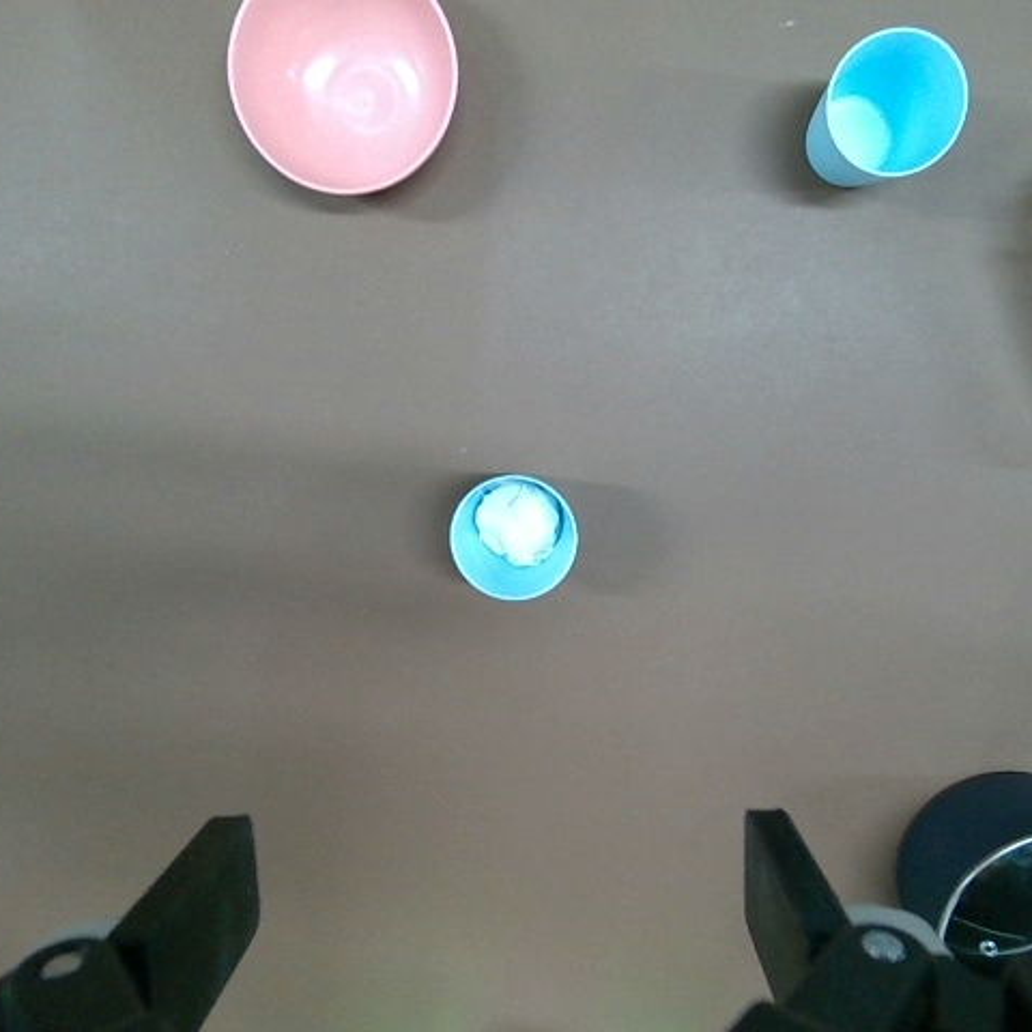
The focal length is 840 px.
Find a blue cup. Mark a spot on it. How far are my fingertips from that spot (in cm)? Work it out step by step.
Where the fingertips would meet: at (503, 822), depth ≈ 16.4 cm
Blue cup: at (889, 117), depth ≈ 51.5 cm
Forward = object depth - fingertip depth = 51.5 - 16.4 = 35.1 cm
Right of the fingertips ≈ 21.7 cm
Down from the fingertips ≈ -31.1 cm
Straight-line distance = √(forward² + right² + down²) = √(35.1² + 21.7² + (-31.1)²) = 51.7 cm
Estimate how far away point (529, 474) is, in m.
0.573
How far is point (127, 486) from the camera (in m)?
0.581
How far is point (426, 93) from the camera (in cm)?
50.9
